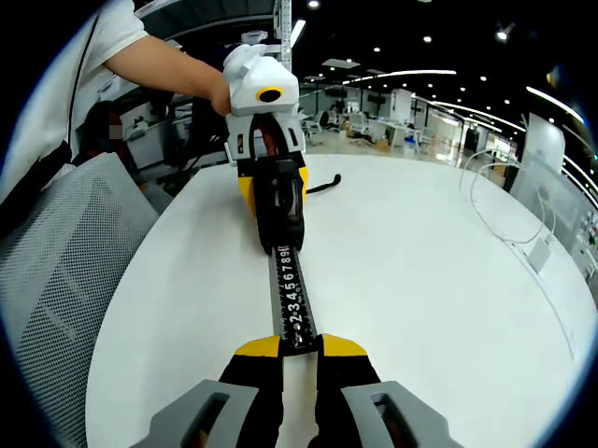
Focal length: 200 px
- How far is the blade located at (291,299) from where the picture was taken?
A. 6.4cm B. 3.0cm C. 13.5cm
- C
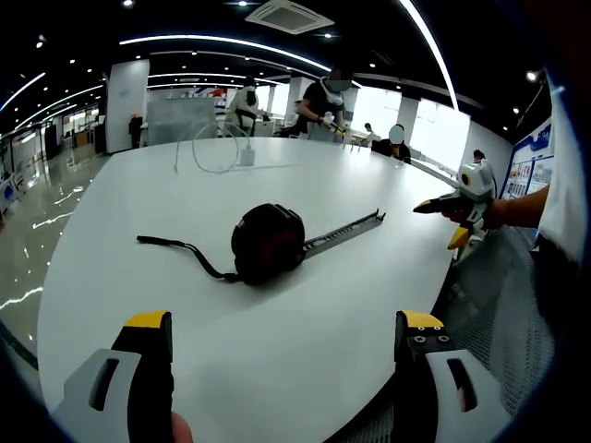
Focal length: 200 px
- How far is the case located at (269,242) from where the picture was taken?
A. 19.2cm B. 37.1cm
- A
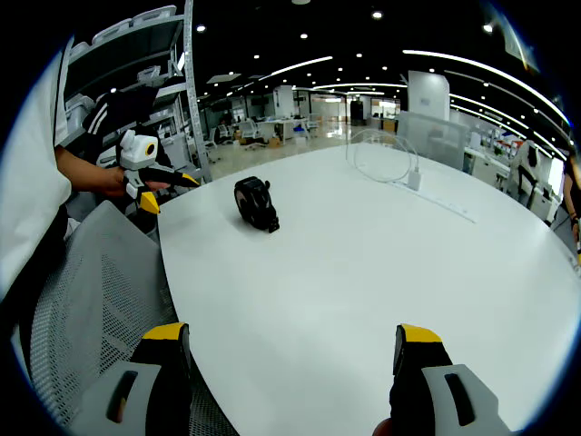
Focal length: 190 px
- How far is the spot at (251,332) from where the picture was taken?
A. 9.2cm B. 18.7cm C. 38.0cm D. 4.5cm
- B
